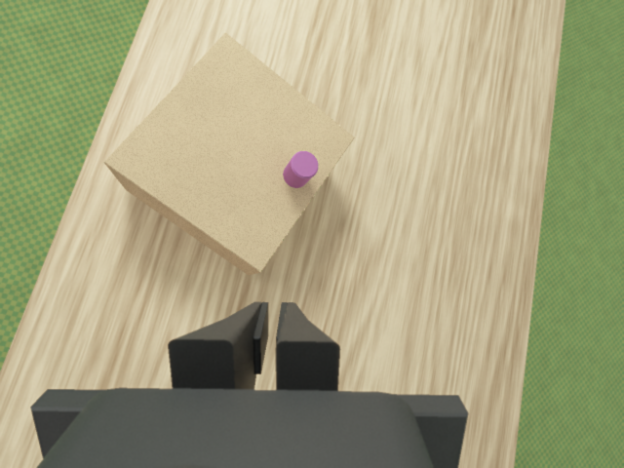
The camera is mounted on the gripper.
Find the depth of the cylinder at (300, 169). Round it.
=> 32 cm
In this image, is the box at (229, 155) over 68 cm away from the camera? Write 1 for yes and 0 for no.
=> 0
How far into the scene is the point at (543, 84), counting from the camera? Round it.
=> 61 cm
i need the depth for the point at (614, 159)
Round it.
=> 192 cm
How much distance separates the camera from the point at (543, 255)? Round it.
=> 169 cm
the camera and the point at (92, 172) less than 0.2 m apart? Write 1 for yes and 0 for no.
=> 0
